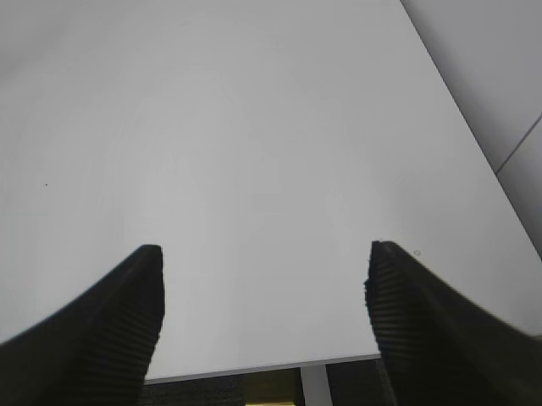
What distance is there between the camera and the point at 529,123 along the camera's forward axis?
17.31 inches

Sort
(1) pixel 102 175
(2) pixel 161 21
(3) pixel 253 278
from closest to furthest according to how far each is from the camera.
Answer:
(3) pixel 253 278 → (1) pixel 102 175 → (2) pixel 161 21

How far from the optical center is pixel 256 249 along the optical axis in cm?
38.6

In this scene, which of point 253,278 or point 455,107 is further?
point 455,107

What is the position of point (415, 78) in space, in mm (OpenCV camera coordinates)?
(184, -142, 541)

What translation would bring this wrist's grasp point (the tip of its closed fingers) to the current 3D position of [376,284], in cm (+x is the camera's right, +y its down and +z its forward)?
(2.9, 0.1, -0.8)

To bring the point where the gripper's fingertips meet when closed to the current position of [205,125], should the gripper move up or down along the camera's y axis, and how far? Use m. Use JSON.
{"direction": "up", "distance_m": 0.096}

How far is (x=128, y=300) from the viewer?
92mm

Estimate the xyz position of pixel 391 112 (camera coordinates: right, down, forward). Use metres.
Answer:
(0.143, -0.090, 0.502)

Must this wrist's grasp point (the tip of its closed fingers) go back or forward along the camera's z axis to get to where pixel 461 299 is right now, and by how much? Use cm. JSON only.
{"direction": "back", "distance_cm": 3.3}

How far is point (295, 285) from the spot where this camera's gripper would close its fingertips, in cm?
25.5

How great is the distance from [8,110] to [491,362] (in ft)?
1.741

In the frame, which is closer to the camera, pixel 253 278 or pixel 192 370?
pixel 192 370

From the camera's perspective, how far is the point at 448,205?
0.426 meters

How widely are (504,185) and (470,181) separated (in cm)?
7.1

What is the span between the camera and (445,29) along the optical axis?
57.7 centimetres

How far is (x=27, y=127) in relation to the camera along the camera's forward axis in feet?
1.491

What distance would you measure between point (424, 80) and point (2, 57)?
20.91 inches

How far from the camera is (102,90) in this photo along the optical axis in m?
0.494

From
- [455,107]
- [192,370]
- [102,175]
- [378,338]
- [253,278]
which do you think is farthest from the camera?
[455,107]

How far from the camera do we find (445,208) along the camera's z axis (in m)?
0.423

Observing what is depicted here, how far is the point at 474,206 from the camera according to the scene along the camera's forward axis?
1.399 feet

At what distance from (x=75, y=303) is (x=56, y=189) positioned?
369mm

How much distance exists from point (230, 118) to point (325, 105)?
0.117 metres

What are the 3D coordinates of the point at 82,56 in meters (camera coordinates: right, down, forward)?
(-0.240, -0.166, 0.528)

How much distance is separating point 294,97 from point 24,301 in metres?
0.348

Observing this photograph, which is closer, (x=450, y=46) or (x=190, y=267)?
(x=190, y=267)
